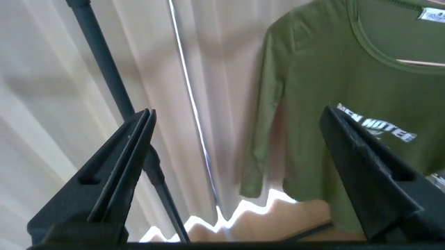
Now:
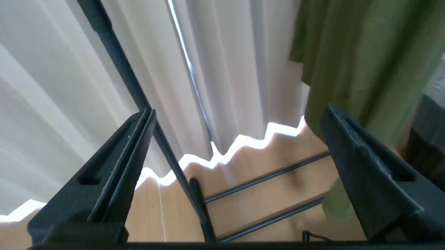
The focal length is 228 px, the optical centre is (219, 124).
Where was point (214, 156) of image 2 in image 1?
[218, 221]
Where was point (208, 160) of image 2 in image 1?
[213, 225]
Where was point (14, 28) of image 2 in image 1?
[74, 138]
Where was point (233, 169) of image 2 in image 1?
[236, 232]
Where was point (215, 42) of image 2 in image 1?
[231, 140]
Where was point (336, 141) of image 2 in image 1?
on the gripper
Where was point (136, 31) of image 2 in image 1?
[168, 135]
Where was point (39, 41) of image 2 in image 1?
[90, 145]
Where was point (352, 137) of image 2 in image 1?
on the gripper
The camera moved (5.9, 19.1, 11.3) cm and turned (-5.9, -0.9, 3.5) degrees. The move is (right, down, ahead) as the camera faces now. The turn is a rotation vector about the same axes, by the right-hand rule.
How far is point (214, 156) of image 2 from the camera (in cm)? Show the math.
Match in image 1: (218, 221)
Lens distortion: small
With the camera's turn undone = (218, 221) rotated by (5.9, 0.9, -3.5) degrees = (227, 194)
Parallax in y = 194 − 156 = 38 px
Pixels from centre = 194 − 124 = 70 px
Depth = (focal length × move down − pixels from centre × move ahead) ÷ parallax = (228 × 19.1 − 70 × 11.3) ÷ 38 = (4354.8 − 791) ÷ 38 = 3563.8 ÷ 38 = 93.8 cm
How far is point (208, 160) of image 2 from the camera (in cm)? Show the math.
Match in image 1: (213, 225)
Lens distortion: small
With the camera's turn undone = (213, 225) rotated by (5.9, 0.9, -3.5) degrees = (222, 198)
Parallax in y = 198 − 160 = 38 px
Pixels from centre = 198 − 124 = 74 px
Depth = (focal length × move down − pixels from centre × move ahead) ÷ parallax = (228 × 19.1 − 74 × 11.3) ÷ 38 = (4354.8 − 836.2) ÷ 38 = 3518.6 ÷ 38 = 92.6 cm
